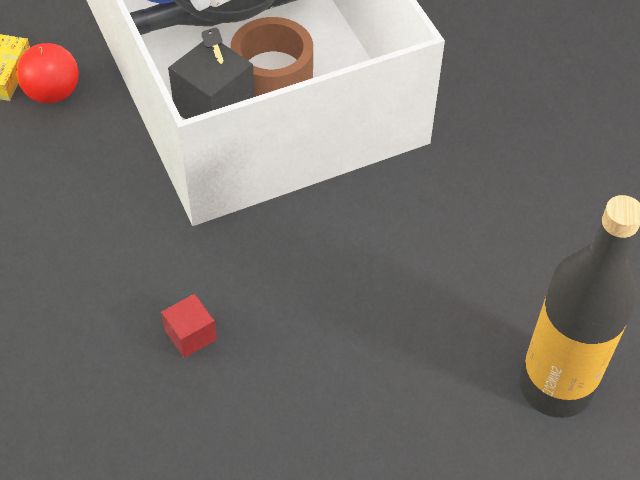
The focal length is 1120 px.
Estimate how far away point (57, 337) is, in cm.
117.4
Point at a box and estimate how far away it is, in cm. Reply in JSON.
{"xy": [210, 80], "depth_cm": 127.5}
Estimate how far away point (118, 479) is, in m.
1.085
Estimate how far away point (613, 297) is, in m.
0.961
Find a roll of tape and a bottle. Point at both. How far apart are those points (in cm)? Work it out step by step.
Roll of tape: at (276, 41), depth ≈ 139.4 cm
Bottle: at (583, 317), depth ≈ 97.5 cm
Difference across the image ≈ 42.3 cm
Depth difference = 139.4 - 97.5 = 41.9 cm
Total distance = sqrt(difference across the image^2 + depth difference^2) = sqrt(42.3^2 + 41.9^2) = 59.5 cm
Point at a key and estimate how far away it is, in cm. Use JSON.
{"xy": [213, 41], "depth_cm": 129.4}
